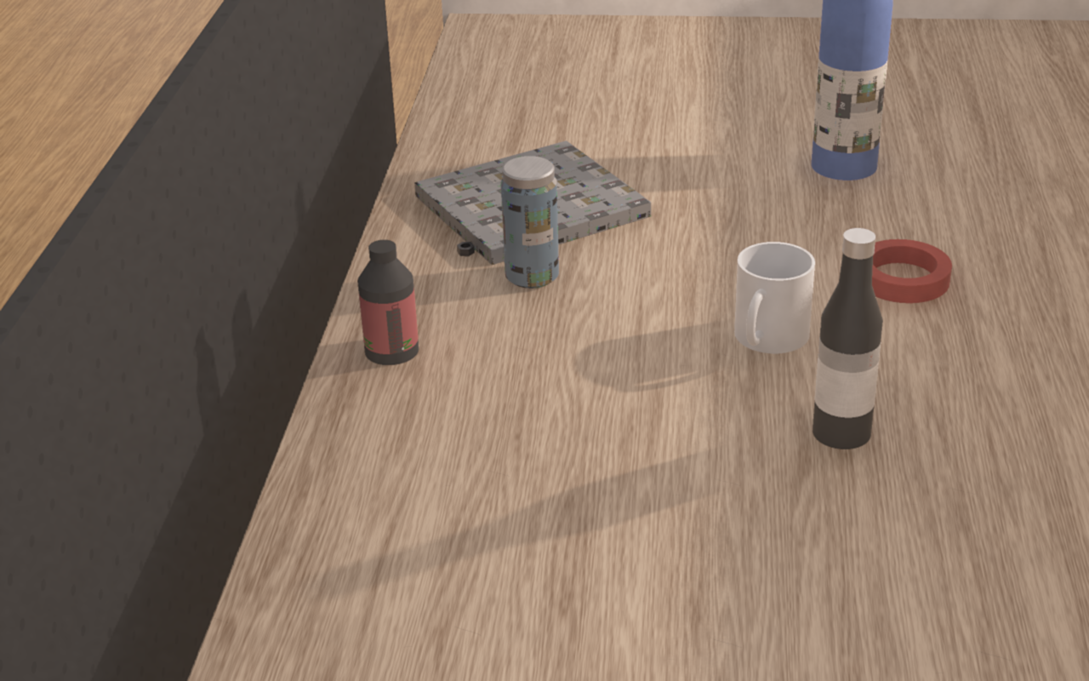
- Find the depth of the jar @ (530, 221).
- 1.86 m
- Where along the depth axis is point (591, 192), counting from the camera?
- 2.07 m
- What's the depth of point (641, 59) in this frame?
- 2.49 m
- Compute the depth of the bottle @ (849, 350) in camera coordinates.
- 1.57 m
- Camera-to-point (886, 8) range?
- 2.01 m
- Give me the range from the camera to point (405, 346).
- 1.78 m
